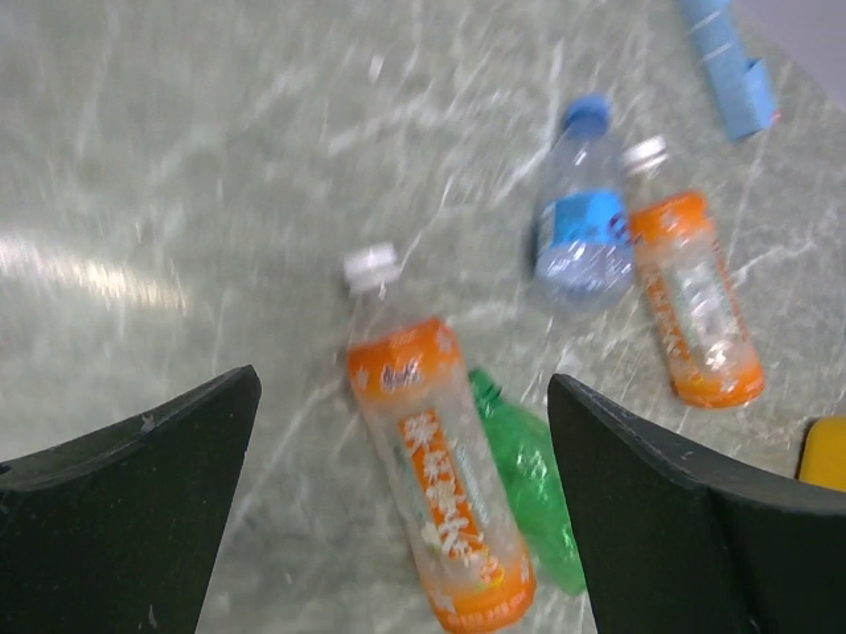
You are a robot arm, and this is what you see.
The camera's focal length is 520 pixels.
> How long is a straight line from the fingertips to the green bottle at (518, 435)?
0.194 metres
